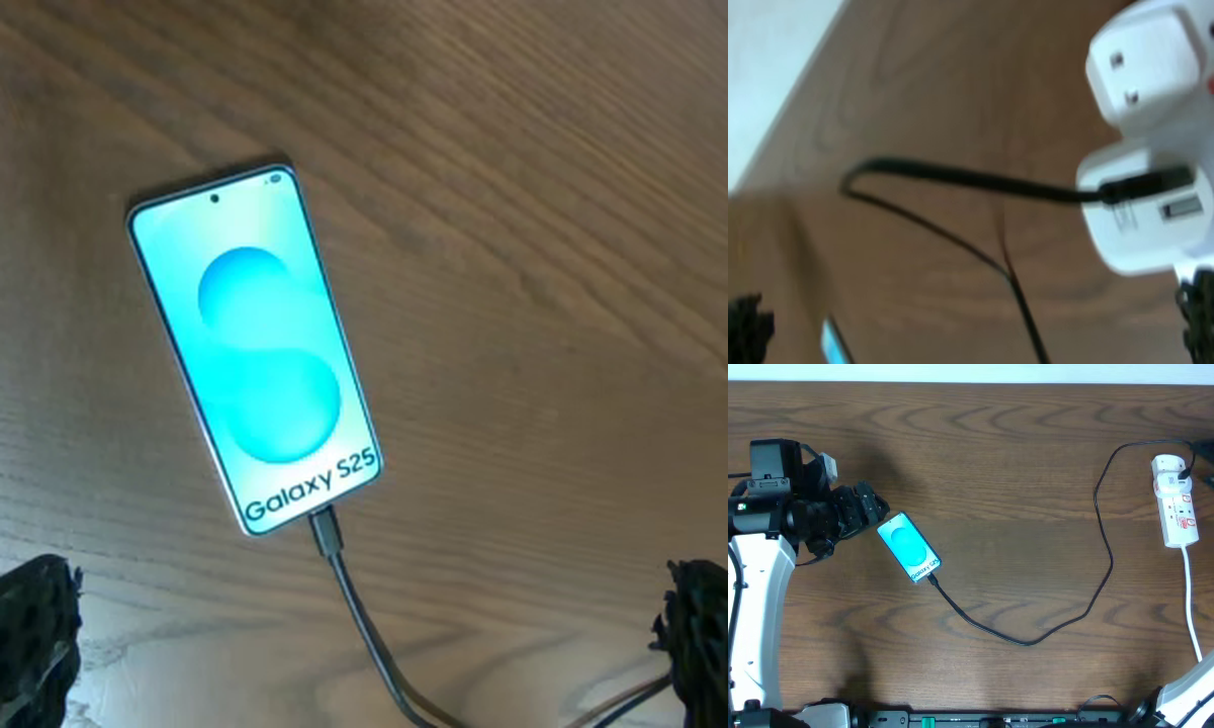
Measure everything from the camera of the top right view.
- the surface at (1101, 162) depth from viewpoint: 17.2 cm.
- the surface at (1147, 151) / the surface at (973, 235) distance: 19.8 cm.
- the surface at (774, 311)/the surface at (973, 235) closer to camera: The surface at (973, 235).
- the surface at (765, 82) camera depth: 58.4 cm.
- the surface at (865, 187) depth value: 47.2 cm.
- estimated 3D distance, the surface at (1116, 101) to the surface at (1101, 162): 3.7 cm.
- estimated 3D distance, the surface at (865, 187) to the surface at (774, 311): 57.9 cm.
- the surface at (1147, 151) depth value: 15.3 cm.
